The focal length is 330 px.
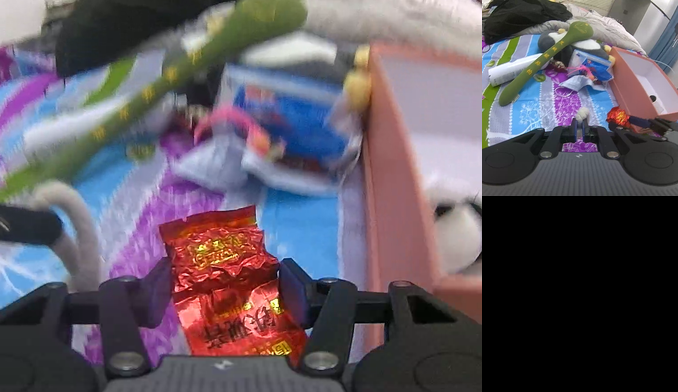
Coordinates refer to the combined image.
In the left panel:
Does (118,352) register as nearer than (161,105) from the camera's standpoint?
Yes

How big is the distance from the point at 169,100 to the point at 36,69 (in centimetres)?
51.4

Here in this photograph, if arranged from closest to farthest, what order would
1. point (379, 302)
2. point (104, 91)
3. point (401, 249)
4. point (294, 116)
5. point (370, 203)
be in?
point (379, 302)
point (401, 249)
point (370, 203)
point (294, 116)
point (104, 91)

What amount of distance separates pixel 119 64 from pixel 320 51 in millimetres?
414

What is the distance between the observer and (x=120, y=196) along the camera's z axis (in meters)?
0.35

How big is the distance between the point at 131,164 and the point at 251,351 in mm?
315

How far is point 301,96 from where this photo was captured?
32.8 centimetres

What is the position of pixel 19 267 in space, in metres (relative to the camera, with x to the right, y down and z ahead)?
(-0.218, 0.073, 0.269)

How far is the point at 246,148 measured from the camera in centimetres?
31.8

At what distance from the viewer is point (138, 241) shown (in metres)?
0.30

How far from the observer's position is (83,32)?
1.874 ft

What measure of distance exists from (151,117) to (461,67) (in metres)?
0.41

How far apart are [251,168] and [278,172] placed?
3.7 centimetres

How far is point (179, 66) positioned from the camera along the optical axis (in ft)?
1.25

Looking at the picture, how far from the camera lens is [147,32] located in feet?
1.97

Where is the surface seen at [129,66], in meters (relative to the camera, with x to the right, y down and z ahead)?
(-0.218, -0.253, 0.590)

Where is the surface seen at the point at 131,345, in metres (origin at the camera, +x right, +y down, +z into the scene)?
(-0.022, 0.031, 0.061)

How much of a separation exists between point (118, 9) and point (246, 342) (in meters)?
0.65

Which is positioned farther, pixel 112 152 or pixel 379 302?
pixel 112 152

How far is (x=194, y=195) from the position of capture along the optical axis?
1.128 ft

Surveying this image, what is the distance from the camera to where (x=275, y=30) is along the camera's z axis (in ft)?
1.27

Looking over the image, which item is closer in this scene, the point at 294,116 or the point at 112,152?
the point at 294,116

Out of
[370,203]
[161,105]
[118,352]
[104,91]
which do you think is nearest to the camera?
[118,352]
